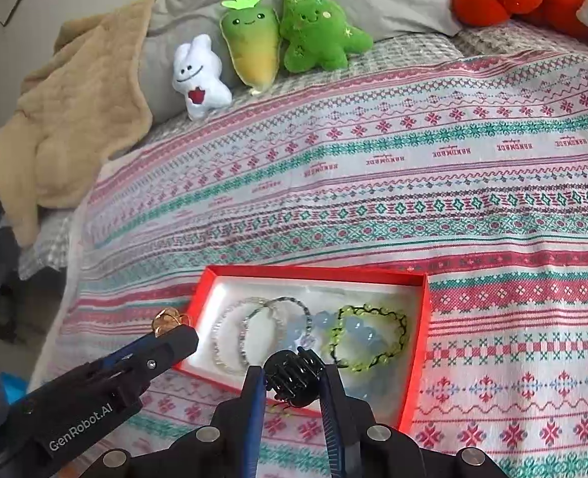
Operator: So how far away from us is pixel 108,153 in this picture? (Unit: mm)
Robot: ~622 millimetres.
Operator: Does the camera see pixel 329,246 from a shorter distance than pixel 162,262? Reply YES or NO.
Robot: YES.
Operator: I'd like to know how much farther pixel 289,147 is than pixel 389,398 from where the camera is. (Unit: mm)
Robot: ~227 millimetres.
Operator: Need depth of pixel 354,445 from the camera. (Unit: mm)
Robot: ~67 millimetres.
Operator: Quick one: depth of pixel 238,210? (Unit: mm)
Robot: ~356 millimetres.
Operator: In three-dimensional space, how far apart are pixel 389,398 and pixel 289,147? (Unit: mm)
Robot: ~309 millimetres.
Operator: How distant is pixel 162,262 from pixel 238,210? (Unit: mm)
Robot: ~113 millimetres.
